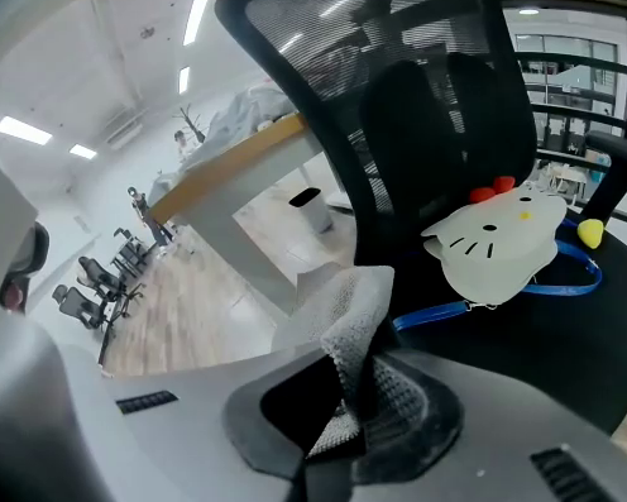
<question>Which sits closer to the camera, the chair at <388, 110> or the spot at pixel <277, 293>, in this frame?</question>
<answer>the chair at <388, 110></answer>
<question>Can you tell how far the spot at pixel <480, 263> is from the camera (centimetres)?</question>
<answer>~17.7 centimetres</answer>
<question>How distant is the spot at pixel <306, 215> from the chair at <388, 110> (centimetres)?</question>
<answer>~110.0 centimetres</answer>
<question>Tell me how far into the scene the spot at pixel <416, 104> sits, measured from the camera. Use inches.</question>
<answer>~8.1 inches</answer>
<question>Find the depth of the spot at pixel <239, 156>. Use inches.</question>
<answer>~8.7 inches</answer>
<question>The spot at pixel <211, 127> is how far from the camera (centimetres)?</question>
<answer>~50.4 centimetres</answer>
